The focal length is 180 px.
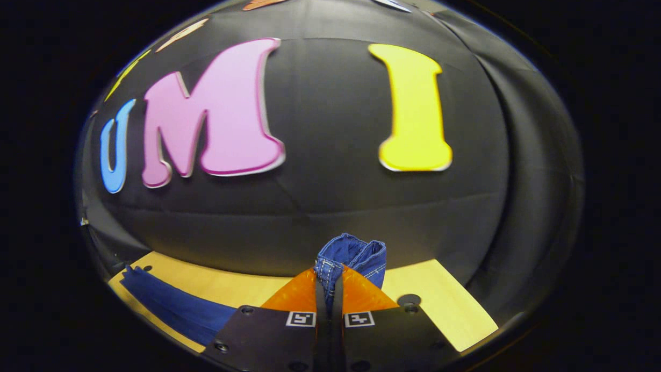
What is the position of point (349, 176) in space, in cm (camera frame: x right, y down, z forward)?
(3.7, -2.2, 33.1)

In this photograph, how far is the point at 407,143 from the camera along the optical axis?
31.3 cm

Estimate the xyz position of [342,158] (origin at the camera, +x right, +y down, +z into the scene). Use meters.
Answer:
(0.022, -0.059, 0.317)

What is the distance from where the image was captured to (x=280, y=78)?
256 millimetres

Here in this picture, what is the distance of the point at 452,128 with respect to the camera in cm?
30.5

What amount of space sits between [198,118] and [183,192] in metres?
0.214

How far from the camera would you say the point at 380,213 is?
366 millimetres

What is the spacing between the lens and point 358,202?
35.3cm

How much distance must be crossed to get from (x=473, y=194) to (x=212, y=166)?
2.206 feet

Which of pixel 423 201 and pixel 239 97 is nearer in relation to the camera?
pixel 239 97

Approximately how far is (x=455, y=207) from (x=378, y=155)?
28.7 cm

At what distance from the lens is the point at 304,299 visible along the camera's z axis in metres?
0.075

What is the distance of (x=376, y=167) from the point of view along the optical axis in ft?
1.076

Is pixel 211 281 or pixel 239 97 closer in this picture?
pixel 239 97

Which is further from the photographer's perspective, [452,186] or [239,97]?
[452,186]

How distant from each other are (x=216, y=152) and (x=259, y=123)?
0.118 metres

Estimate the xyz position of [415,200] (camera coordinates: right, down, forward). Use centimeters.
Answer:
(19.6, 3.7, 36.1)

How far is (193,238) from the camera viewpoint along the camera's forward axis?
37.3cm

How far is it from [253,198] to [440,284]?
1.788 feet

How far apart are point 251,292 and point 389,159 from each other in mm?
516

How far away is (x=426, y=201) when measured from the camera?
0.364 metres
